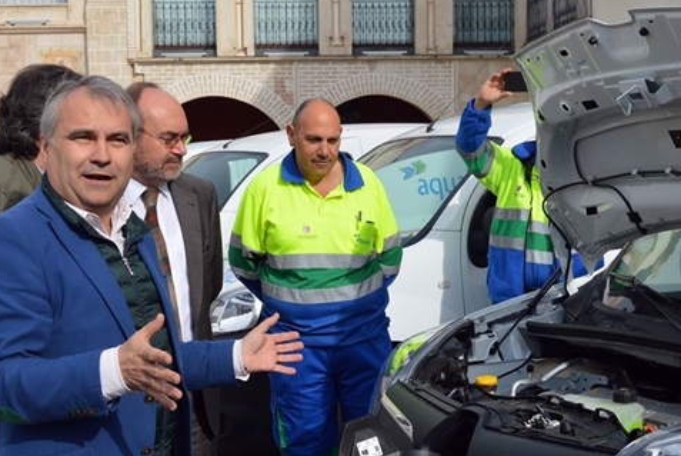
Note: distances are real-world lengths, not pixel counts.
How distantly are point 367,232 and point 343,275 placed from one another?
0.74ft

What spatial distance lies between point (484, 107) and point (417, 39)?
65.3 feet

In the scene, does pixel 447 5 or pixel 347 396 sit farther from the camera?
pixel 447 5

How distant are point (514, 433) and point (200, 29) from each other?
23.0m

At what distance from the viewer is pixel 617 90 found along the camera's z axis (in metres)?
3.48

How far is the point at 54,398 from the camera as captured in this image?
7.59 ft

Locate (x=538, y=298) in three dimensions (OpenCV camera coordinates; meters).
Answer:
(0.74, 0.26, 4.17)

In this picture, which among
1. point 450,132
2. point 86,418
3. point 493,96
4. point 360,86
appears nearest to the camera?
point 86,418

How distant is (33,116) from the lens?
343 centimetres

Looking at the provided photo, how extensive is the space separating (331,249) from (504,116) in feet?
8.44

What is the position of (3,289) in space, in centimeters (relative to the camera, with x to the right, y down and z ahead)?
(-74, 13, 242)

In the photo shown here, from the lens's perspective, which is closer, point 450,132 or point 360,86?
point 450,132

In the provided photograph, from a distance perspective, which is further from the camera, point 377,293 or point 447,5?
point 447,5

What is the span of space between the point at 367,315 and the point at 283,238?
49cm

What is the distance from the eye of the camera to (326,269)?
4775 millimetres

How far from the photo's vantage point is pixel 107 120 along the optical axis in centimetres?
257

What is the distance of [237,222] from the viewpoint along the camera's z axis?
505cm

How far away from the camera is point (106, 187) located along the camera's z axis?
258 cm

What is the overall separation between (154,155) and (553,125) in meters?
1.38

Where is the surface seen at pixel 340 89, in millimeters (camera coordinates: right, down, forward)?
(-4, -3059, 24868)

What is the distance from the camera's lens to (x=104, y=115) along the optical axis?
258cm

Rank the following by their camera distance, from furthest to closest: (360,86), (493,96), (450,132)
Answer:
(360,86) > (450,132) > (493,96)

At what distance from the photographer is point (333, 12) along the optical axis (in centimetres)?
2490
